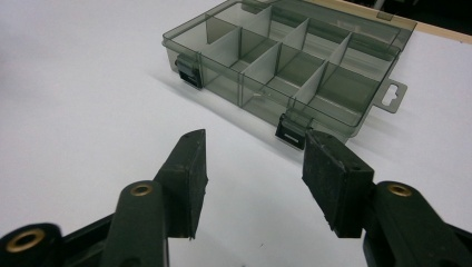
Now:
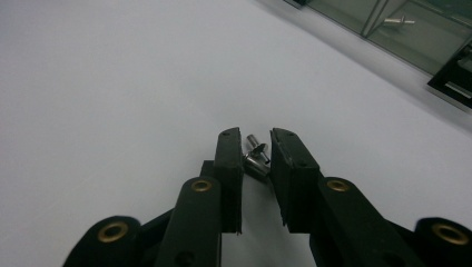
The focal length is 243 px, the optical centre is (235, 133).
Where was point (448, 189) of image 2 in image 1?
[282, 202]
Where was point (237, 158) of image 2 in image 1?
on the gripper
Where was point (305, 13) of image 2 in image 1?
[204, 93]
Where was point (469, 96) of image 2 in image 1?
[297, 140]
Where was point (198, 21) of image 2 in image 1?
[128, 106]
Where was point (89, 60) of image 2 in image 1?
[44, 143]
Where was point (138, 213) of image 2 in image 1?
hidden
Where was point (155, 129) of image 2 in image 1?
[92, 188]
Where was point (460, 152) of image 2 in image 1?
[293, 178]
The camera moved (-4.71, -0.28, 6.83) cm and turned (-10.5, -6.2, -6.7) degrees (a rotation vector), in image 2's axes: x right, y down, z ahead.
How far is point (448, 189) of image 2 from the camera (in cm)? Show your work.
In image 1: (282, 202)
Lens distortion: small
With the camera's turn undone = (282, 202) rotated by (10.5, 6.2, 6.7) degrees = (302, 163)
Disparity in x = 302 - 448 = -146 px
Pixels from centre = 302 - 235 = 67 px
Depth = (focal length * move right - pixels from centre * move ahead) / disparity = (243 * (-4.71) - 67 * 6.83) / (-146) = (-1144.53 - 457.61) / (-146) = -1602.14 / (-146) = 11.0 cm
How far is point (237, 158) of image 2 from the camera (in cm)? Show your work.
In image 1: it moves with the camera, so can't triangulate
Depth by eye: about 7.6 cm
